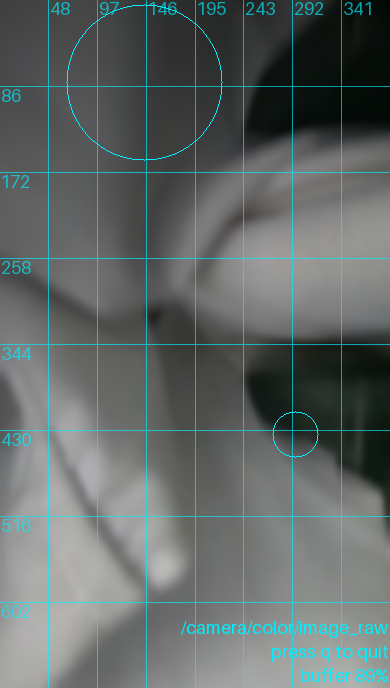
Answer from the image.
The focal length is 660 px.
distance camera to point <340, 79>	83 mm
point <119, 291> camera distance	95 mm
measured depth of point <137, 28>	93 mm
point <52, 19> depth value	92 mm
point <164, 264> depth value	100 mm
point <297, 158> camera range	96 mm
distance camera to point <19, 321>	93 mm
